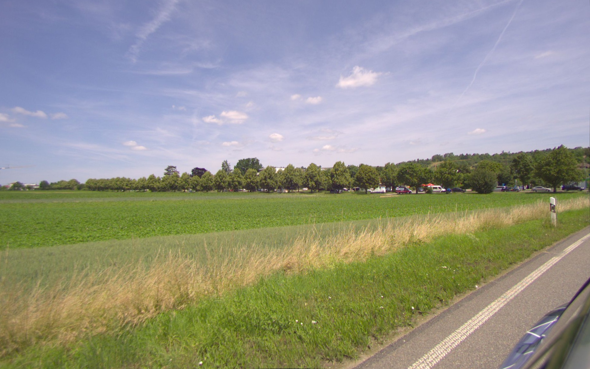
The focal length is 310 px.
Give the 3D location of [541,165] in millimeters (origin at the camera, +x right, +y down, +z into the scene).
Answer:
(61224, -4543, 76679)

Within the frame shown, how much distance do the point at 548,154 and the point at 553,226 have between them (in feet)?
282

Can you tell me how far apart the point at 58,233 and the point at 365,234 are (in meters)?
16.0

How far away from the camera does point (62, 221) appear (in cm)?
2260

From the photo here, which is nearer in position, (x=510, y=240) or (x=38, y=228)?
(x=510, y=240)

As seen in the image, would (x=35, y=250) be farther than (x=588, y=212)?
No

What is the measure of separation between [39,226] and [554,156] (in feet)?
318

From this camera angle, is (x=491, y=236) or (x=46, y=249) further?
(x=46, y=249)

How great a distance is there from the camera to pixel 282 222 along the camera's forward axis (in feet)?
71.7

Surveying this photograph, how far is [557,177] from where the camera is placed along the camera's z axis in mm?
73476

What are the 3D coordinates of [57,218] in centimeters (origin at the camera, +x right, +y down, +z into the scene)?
(-1924, 262, 2453)

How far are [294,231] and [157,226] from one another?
10847 mm

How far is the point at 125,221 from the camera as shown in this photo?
24028 mm

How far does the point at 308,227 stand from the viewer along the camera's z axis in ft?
53.0

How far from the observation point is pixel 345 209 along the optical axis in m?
35.9

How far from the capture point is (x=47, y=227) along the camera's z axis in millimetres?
19539

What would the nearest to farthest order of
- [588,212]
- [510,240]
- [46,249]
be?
[510,240] → [46,249] → [588,212]

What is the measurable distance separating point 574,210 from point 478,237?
36.6 feet

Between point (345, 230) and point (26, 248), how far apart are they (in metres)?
13.9

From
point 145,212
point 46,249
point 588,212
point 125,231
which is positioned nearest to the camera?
point 46,249

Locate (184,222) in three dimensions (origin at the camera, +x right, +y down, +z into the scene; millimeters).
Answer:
(-8044, 2681, 22059)

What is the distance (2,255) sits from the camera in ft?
32.1

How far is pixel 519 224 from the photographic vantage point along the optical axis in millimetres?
9936
